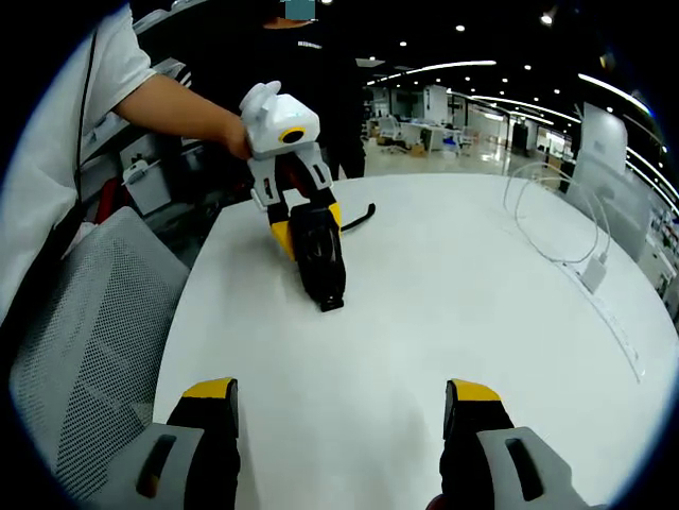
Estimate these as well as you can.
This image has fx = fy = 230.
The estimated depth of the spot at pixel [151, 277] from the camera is 9.2 inches.
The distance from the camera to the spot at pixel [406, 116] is 177.1 inches.
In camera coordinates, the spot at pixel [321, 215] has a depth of 8.7 inches.
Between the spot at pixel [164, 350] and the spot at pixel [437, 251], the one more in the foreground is the spot at pixel [164, 350].
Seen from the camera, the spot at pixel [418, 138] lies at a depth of 140.6 inches.
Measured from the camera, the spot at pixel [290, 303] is 9.2 inches away.
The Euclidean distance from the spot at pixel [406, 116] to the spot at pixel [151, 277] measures 237.0 inches.
